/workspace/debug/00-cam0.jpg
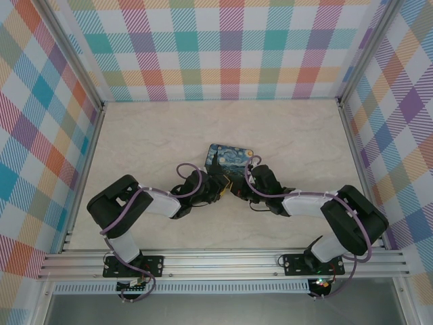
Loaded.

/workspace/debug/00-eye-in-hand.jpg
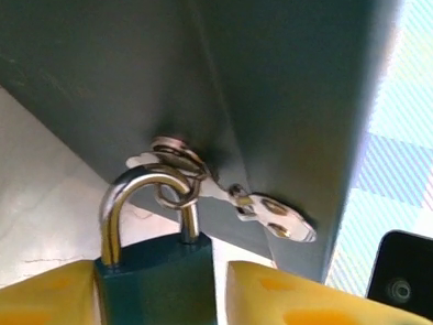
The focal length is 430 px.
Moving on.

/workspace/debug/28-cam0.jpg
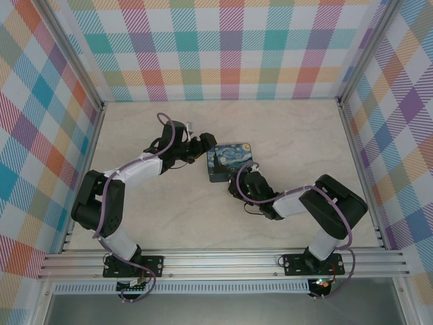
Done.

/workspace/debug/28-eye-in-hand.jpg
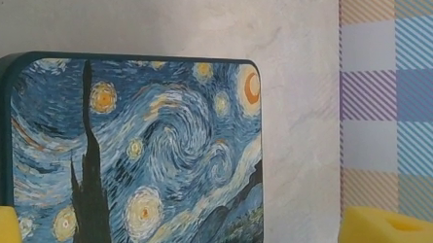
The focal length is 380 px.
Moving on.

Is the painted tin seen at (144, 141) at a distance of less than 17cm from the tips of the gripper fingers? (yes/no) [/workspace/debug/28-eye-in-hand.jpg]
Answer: yes
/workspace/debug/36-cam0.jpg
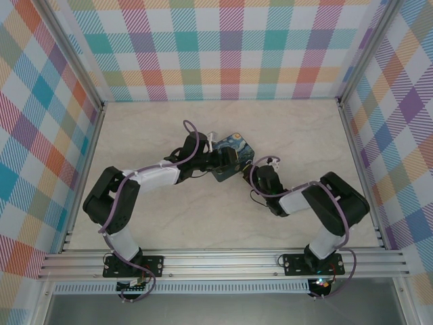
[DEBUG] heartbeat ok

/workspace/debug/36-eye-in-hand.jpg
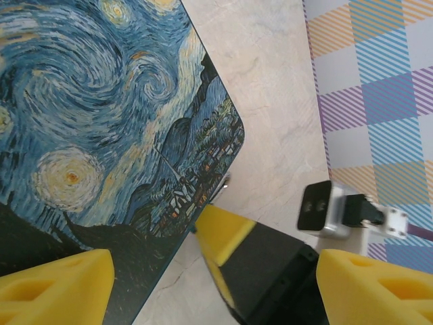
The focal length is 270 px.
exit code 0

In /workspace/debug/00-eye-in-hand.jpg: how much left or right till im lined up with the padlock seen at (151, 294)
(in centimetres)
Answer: left by 0.3cm
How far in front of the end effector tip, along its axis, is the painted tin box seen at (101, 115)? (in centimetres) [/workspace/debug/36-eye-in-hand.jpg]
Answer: about 3.7cm
